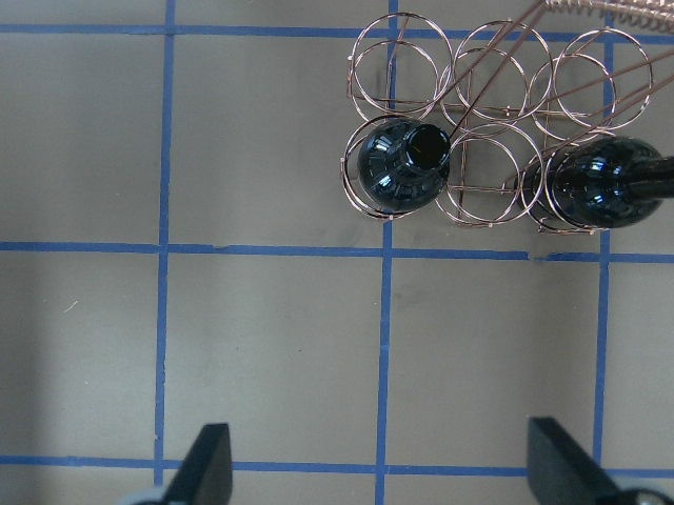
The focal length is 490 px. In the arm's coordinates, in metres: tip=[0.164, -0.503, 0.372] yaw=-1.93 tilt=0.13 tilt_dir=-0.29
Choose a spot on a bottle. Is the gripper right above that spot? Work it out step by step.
Bottle: at (403, 157)
Where the gripper would land: (355, 318)
Gap right in the image: about 0.026 m
Gap up in the image: about 0.119 m
Image right, in the arm's axes = (cos(yaw), sin(yaw)) = (cos(-1.93), sin(-1.93)) = (-0.352, -0.936)
Image up, in the arm's axes = (-sin(yaw), cos(yaw)) = (0.936, -0.352)
Move = gap right * image right + gap up * image up = 0.026 * (-0.352, -0.936) + 0.119 * (0.936, -0.352) = (0.102, -0.066) m
Target = tip + move = (0.164, -0.503) + (0.102, -0.066) = (0.266, -0.569) m
Distance to move = sqrt(0.102^2 + (-0.066)^2) = 0.121 m
Lined up (within 0.02 m)? 0.121 >= 0.02, so no
